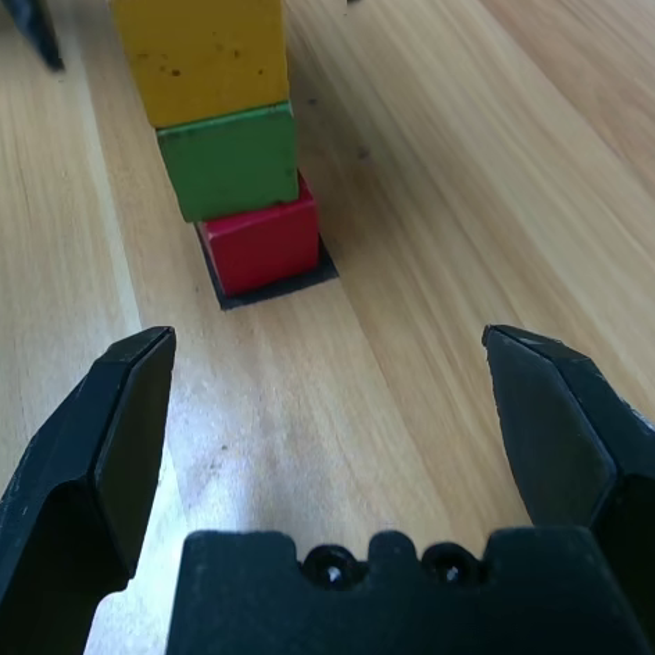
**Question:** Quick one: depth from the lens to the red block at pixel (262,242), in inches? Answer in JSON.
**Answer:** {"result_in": 7.5}

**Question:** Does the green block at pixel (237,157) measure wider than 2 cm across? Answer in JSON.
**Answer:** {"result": true}

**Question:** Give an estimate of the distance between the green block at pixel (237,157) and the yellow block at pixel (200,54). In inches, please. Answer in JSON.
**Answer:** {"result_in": 1.3}

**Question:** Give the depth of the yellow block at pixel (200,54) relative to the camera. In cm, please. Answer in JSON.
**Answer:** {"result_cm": 13.6}

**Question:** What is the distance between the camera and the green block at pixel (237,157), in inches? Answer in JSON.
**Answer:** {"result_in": 6.4}

